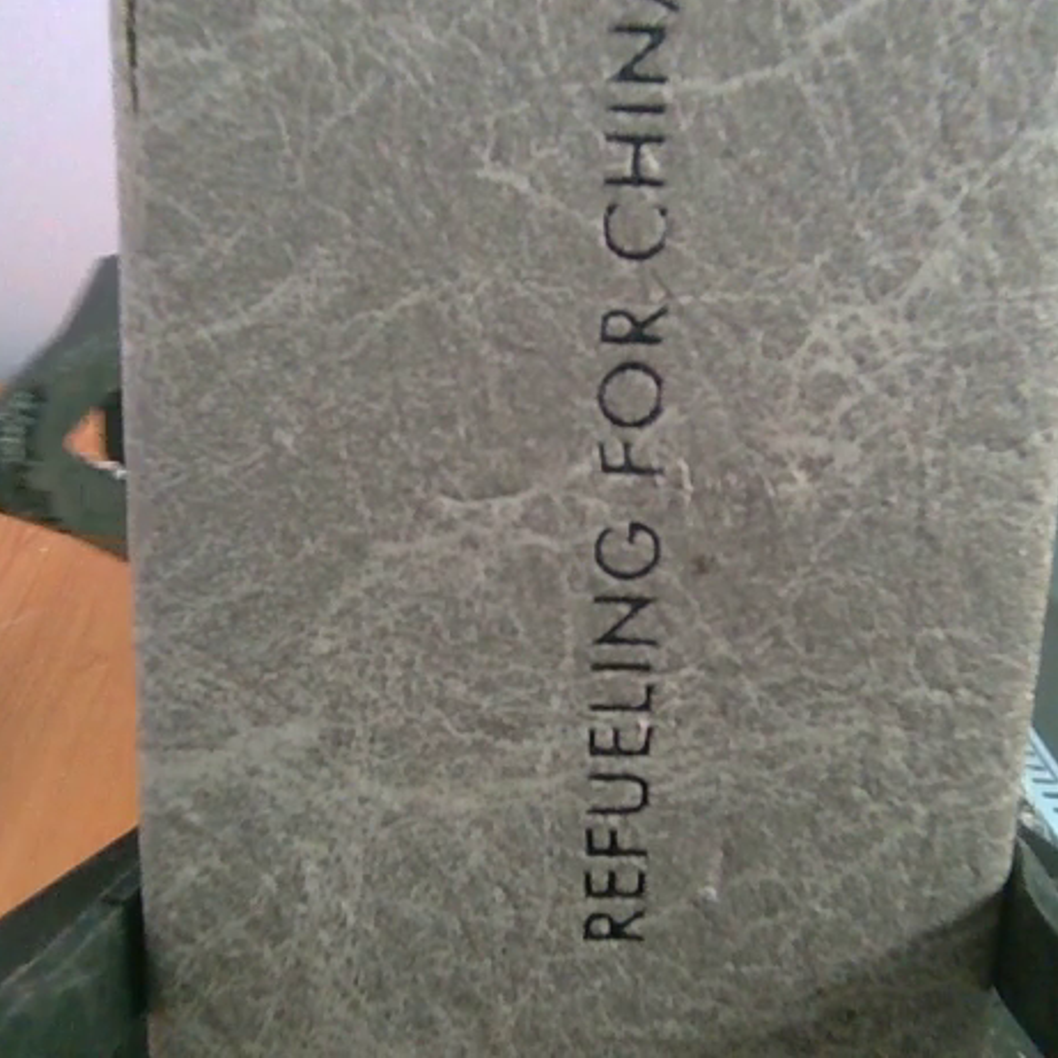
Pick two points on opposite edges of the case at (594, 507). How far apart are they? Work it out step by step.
True span ≈ 6.3 cm
Opposite edges: (131, 507), (1056, 507)
Apparent span = 1056 − 131 = 925 px
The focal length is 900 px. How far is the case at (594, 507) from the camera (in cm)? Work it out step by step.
Depth = focal length × true span ÷ apparent span = 900 × 6.3 ÷ 925 = 6.1 cm
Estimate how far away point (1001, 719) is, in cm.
6.4
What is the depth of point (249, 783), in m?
0.063
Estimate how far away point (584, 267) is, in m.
0.057
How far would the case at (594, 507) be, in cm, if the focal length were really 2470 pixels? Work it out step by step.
Depth = focal length × true span ÷ apparent span = 2470 × 6.3 ÷ 925 = 16.8 cm
